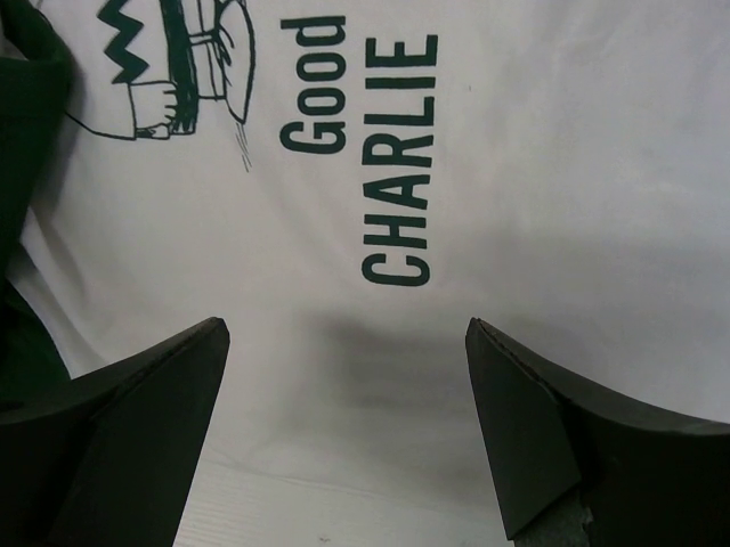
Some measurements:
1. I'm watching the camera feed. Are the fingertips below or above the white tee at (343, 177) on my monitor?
below
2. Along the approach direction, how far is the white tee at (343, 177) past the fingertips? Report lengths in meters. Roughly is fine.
0.08
